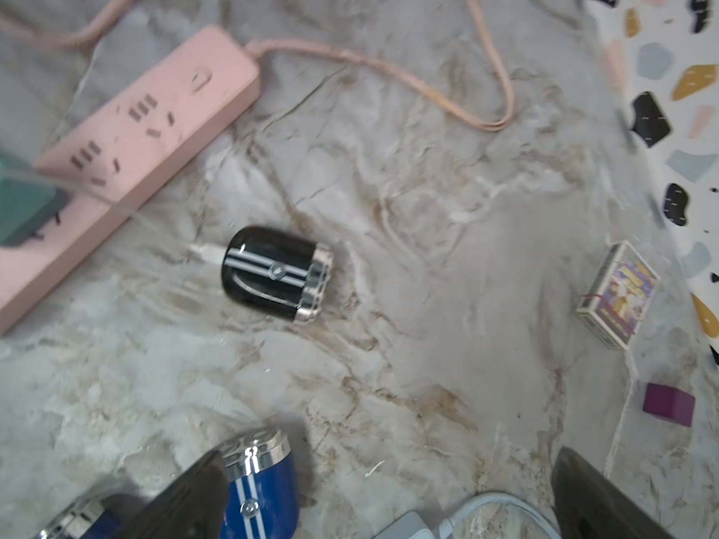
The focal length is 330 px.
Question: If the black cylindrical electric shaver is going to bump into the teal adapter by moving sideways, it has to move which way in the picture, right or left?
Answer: left

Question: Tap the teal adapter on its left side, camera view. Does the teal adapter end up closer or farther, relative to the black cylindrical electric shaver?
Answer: closer

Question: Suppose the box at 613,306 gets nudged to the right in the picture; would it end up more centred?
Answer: no

